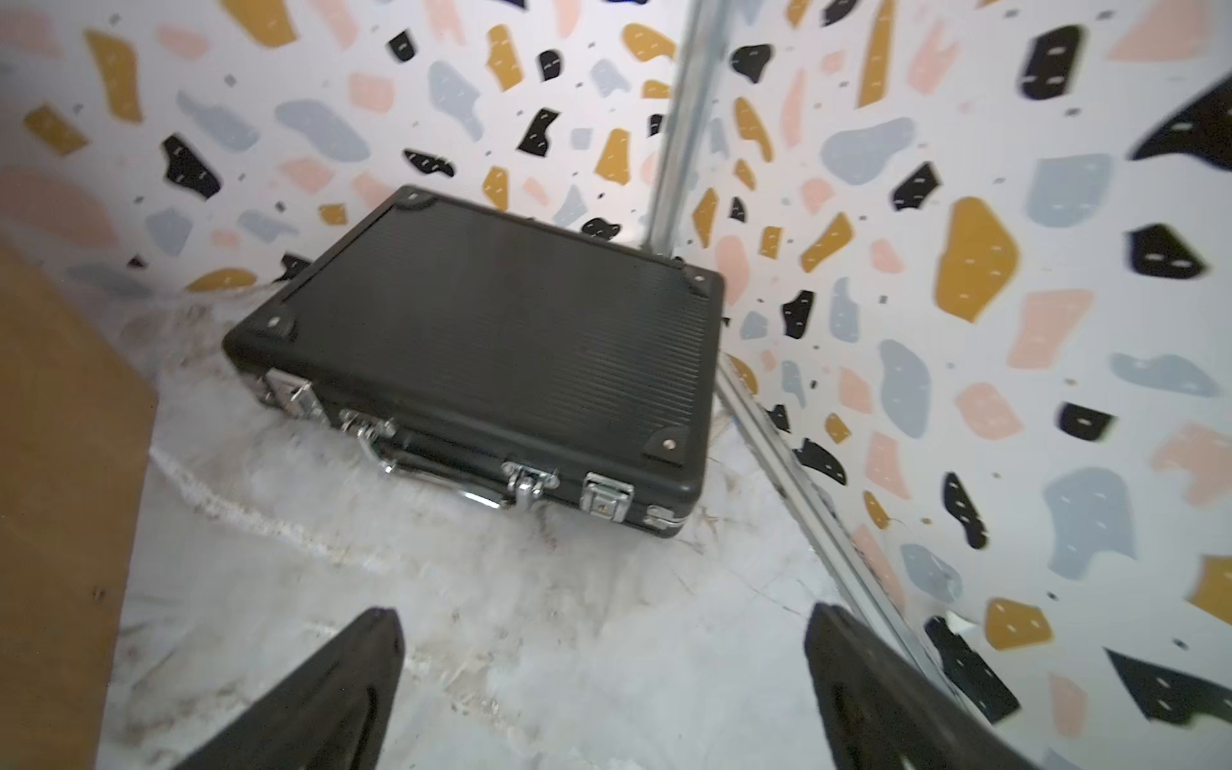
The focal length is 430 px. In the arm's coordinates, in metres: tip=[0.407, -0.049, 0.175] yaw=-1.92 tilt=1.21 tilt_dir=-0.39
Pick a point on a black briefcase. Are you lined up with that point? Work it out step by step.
Black briefcase: at (487, 354)
Where the gripper would land if it went straight down: (574, 730)
Offset right in the image: about -0.067 m
Offset up in the image: about 0.167 m
Image right, in the arm's axes = (cos(yaw), sin(yaw)) = (cos(-1.92), sin(-1.92)) = (-0.342, -0.940)
Image up, in the arm's axes = (-sin(yaw), cos(yaw)) = (0.940, -0.342)
Move = offset right * image right + offset up * image up = -0.067 * (-0.342, -0.940) + 0.167 * (0.940, -0.342) = (0.180, 0.006) m
Target = tip + move = (0.407, -0.049) + (0.180, 0.006) = (0.587, -0.043) m
Length of the move = sqrt(0.180^2 + 0.006^2) = 0.180 m
Lined up (within 0.02 m)? 0.180 >= 0.02, so no
